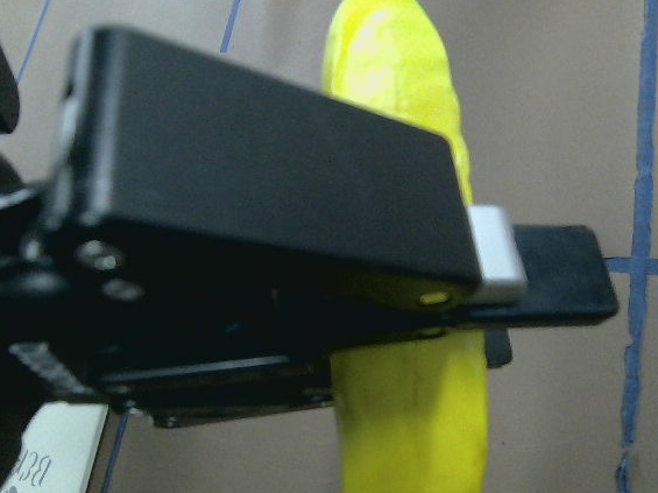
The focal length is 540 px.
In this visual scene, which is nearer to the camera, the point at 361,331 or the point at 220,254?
the point at 220,254

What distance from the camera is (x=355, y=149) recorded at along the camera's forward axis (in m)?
0.08

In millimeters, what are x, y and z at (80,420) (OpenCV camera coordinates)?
(-233, 163, 514)

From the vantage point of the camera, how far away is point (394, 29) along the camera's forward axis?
0.416 feet

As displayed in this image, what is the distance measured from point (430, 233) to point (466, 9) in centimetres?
40.9

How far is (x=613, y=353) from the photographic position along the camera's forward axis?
31.0 centimetres

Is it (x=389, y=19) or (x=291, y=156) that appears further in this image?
(x=389, y=19)

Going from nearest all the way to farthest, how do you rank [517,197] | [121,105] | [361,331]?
[121,105], [361,331], [517,197]

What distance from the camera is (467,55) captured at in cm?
41.9

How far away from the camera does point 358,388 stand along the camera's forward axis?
0.11 meters

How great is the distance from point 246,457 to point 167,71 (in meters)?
0.39

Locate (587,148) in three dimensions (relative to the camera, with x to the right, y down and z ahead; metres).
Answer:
(0.171, -0.065, 0.351)

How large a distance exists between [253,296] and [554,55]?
37.5 cm

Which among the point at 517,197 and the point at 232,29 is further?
the point at 232,29

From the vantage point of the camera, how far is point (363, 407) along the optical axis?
0.359 ft

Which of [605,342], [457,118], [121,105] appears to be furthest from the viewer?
[605,342]

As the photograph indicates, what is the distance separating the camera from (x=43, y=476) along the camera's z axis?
0.52 metres

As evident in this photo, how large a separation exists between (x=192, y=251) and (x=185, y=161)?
11 mm

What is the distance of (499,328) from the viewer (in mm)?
100

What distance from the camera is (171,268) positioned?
0.07 meters

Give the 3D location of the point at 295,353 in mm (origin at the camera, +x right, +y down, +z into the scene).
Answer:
(-6, 19, 95)
